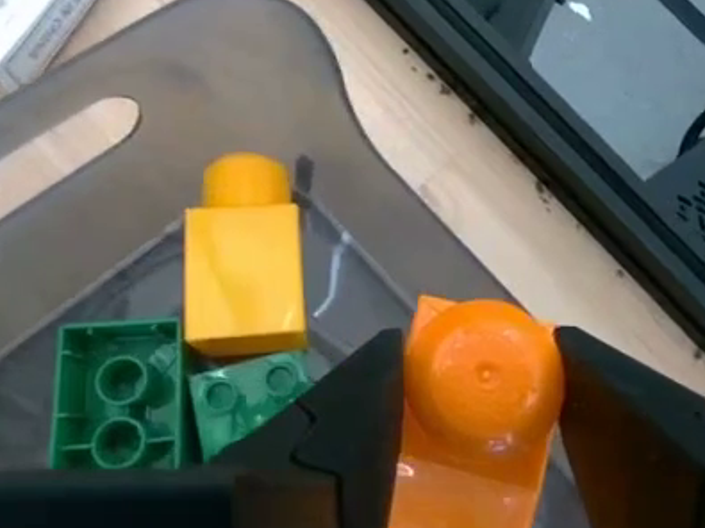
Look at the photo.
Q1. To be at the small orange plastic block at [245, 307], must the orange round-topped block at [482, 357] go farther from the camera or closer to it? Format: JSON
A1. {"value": "farther"}

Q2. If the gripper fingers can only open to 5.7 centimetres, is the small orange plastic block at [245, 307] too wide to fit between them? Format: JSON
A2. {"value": false}

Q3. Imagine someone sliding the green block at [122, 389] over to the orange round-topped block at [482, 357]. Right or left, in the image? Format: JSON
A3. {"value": "right"}

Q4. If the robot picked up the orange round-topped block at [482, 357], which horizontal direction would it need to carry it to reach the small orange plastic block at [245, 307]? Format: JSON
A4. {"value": "left"}

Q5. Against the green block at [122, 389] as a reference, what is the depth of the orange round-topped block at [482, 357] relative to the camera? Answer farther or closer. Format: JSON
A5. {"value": "closer"}

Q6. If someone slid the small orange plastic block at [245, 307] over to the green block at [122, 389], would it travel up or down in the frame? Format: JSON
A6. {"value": "down"}

